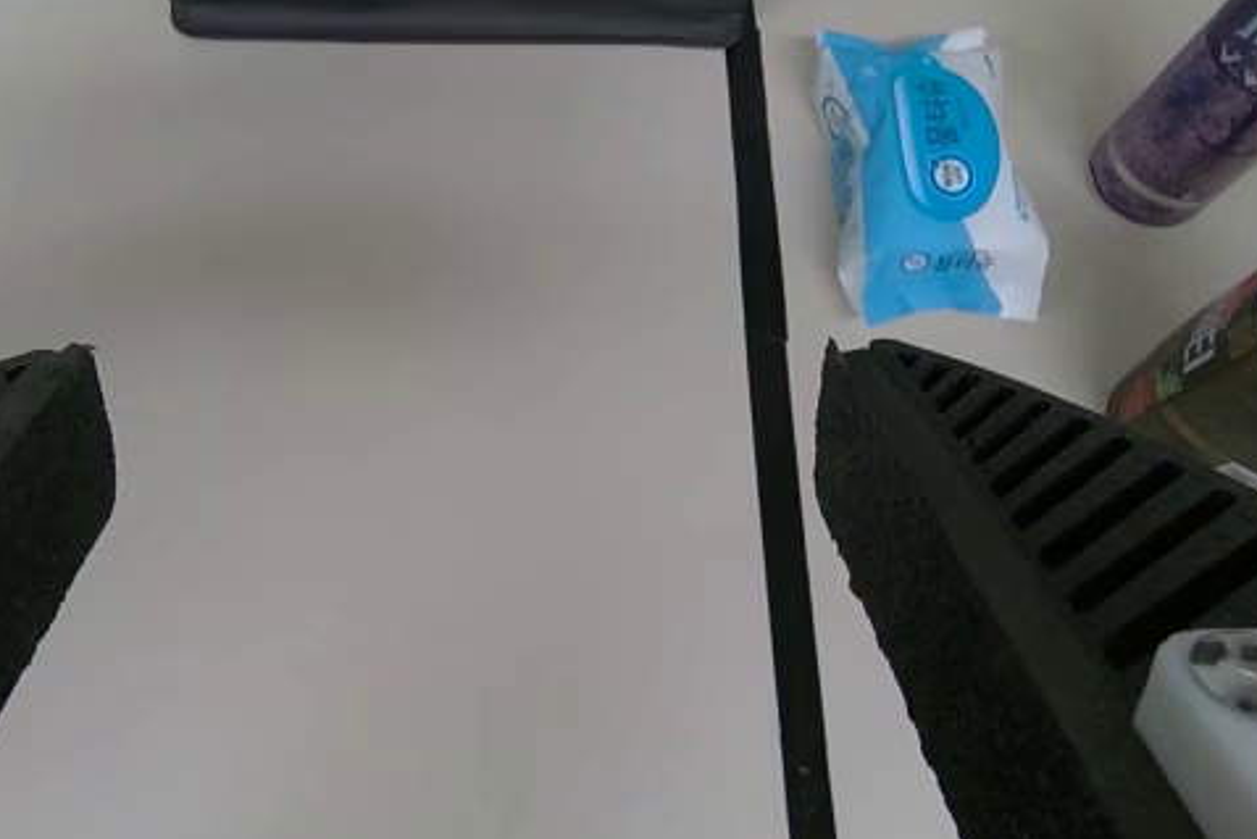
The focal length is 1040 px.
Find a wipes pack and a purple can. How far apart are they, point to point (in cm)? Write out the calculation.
Wipes pack: at (929, 180), depth ≈ 44.3 cm
Purple can: at (1234, 72), depth ≈ 41.0 cm
Offset across the image ≈ 11.8 cm
Depth offset = 44.3 - 41.0 = 3.3 cm
Distance = sqrt(offset across the image^2 + depth offset^2) = sqrt(11.8^2 + 3.3^2) = 12.3 cm
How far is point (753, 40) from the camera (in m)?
0.545
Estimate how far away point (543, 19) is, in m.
0.529
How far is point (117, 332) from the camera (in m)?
0.470
